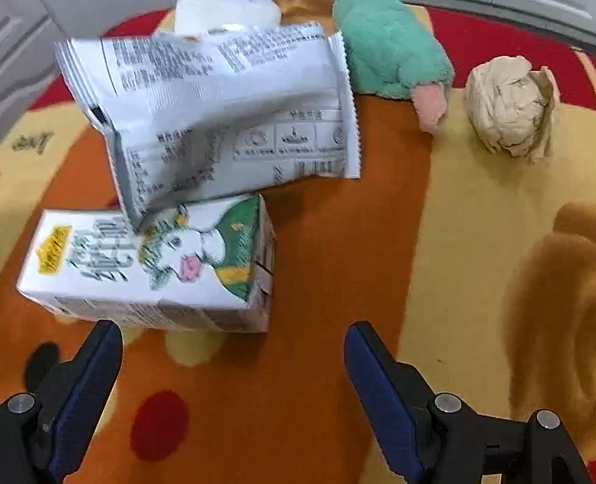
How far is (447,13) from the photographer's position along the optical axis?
247mm

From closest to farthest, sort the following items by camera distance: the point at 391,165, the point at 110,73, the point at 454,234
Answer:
the point at 110,73 → the point at 454,234 → the point at 391,165

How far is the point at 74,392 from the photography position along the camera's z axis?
70 millimetres

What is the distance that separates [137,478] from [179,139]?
0.461 ft

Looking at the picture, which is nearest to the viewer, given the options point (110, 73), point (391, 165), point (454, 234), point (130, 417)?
point (110, 73)

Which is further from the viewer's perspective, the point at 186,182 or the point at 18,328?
the point at 18,328

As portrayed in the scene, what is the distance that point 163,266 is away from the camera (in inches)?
5.21

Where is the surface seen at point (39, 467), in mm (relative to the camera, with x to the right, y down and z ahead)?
(-46, 45, 49)

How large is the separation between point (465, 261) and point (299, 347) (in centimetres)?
8.1

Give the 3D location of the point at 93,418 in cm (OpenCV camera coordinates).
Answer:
(-4.9, 4.5, 7.6)

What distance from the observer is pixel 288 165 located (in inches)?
6.32

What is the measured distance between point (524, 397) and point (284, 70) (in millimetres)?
166

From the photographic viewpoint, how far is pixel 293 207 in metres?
0.182

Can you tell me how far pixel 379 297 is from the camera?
15.5 cm

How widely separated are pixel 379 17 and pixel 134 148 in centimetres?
14.5

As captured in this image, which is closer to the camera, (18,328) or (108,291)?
(108,291)

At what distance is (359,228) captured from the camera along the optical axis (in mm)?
171

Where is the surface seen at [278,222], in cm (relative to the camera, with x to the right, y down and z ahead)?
(-0.9, -0.9, 17.9)

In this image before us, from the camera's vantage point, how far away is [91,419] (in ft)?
0.245

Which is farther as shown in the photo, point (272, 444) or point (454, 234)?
point (454, 234)

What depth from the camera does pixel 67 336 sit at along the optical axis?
0.166 metres

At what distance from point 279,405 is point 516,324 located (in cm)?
10.4

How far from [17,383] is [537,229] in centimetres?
28.2
